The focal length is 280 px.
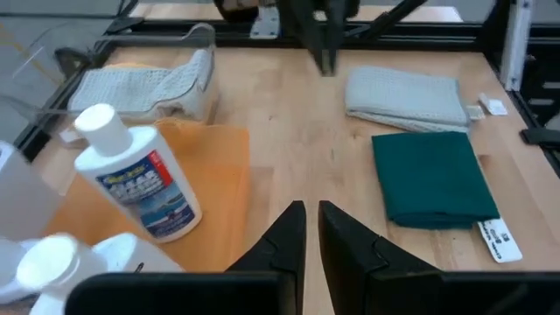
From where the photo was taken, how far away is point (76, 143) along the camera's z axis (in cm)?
40.6

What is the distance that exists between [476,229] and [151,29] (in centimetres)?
65.4

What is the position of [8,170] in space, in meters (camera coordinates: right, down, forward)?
(-0.222, 0.008, 0.227)

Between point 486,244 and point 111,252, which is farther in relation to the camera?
point 486,244

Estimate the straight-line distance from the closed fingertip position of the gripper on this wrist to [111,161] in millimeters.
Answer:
169

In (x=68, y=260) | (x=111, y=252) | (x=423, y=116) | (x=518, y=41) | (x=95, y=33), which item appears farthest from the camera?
(x=95, y=33)

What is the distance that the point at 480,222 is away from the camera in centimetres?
31.8

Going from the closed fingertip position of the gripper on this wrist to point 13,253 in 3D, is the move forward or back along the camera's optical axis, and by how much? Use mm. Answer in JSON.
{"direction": "forward", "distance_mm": 46}

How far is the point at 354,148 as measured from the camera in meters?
0.397

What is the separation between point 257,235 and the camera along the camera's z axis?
0.326m

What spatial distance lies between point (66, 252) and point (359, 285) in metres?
0.144

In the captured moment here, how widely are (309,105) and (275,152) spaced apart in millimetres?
107

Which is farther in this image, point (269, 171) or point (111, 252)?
point (269, 171)

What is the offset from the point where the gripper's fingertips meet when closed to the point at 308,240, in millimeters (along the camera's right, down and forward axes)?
(20, 72, 213)

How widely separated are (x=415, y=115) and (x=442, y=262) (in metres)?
0.202

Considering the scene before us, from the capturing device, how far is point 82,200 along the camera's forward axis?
0.324 metres

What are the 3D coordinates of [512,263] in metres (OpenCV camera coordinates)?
(0.245, 0.111, 0.299)

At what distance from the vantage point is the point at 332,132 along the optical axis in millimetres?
416

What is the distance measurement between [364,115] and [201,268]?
0.986 feet

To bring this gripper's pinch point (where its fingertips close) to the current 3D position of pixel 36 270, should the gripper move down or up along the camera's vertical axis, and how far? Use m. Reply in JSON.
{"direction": "down", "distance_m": 0.033}

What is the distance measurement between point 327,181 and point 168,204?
0.633ft

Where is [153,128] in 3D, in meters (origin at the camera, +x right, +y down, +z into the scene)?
(-0.104, -0.026, 0.228)

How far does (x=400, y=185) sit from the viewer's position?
0.332 meters

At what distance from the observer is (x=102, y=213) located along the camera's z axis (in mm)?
342

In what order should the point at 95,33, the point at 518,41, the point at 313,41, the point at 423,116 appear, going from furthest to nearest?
the point at 95,33 > the point at 518,41 > the point at 423,116 > the point at 313,41

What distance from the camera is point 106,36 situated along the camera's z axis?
1.811ft

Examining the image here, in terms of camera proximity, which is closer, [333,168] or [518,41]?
[333,168]
